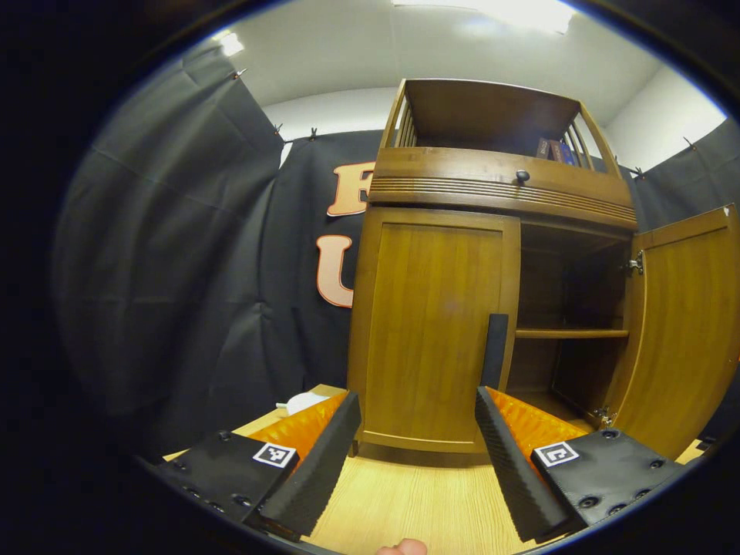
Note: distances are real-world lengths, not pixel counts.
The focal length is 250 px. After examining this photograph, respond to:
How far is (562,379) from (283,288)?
45.54 inches

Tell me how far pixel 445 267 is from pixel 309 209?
2.848 ft

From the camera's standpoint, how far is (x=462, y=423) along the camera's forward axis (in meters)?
0.356

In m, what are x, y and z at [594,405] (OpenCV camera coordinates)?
(0.519, 0.356, 0.322)

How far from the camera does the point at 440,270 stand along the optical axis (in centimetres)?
40.2

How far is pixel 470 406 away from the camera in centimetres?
35.6

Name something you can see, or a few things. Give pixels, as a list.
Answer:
- wooden table [414,501]
- inner shelf [572,334]

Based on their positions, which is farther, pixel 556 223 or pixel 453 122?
pixel 453 122

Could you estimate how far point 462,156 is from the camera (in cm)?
41.3

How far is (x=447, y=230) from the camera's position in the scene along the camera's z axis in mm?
405

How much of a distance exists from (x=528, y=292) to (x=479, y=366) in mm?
440

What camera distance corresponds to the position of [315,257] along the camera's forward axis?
104.1 cm

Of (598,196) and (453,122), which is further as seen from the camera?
(453,122)

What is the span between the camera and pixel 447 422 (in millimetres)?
366

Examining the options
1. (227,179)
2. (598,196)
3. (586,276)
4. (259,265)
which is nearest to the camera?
(598,196)

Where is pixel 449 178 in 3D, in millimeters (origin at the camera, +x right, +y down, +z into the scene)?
(142, -214, 413)

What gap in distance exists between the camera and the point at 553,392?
542 millimetres

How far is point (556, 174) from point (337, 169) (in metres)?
0.962
